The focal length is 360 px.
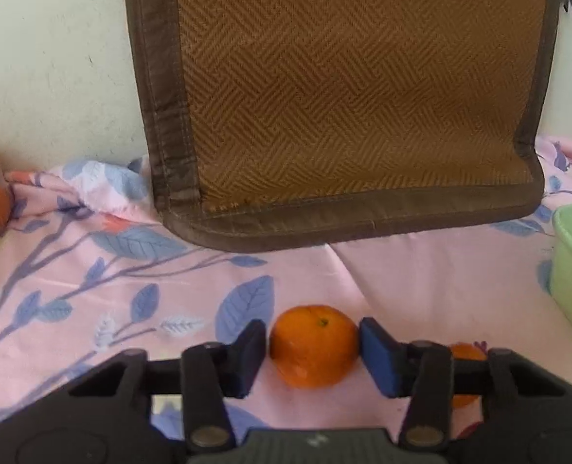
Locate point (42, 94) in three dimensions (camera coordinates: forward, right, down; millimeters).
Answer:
(220, -191, -107)

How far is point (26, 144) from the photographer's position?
0.240 m

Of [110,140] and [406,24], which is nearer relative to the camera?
[406,24]

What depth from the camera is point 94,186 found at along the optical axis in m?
0.244

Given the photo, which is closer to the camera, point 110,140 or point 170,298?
point 170,298

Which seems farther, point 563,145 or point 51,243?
point 563,145

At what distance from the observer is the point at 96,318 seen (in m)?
0.173

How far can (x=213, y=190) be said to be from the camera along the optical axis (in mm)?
268

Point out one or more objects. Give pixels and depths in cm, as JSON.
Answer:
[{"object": "brown woven cushion", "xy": [347, 70], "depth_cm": 25.2}, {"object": "pink floral cloth", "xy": [64, 299], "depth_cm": 18.1}, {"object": "orange mandarin", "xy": [314, 346], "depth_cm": 13.5}]

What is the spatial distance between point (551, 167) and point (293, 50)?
30.7 centimetres

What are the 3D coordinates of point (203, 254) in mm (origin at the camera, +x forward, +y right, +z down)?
(221, -52, 14)

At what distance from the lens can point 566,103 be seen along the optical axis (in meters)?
0.335

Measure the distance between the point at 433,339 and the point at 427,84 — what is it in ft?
0.685

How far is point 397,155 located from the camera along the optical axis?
0.294 metres

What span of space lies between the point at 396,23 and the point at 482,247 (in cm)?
18.2

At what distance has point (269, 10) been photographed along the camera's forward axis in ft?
0.713

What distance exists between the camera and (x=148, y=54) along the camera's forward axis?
22.1cm

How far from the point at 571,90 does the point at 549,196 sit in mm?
160
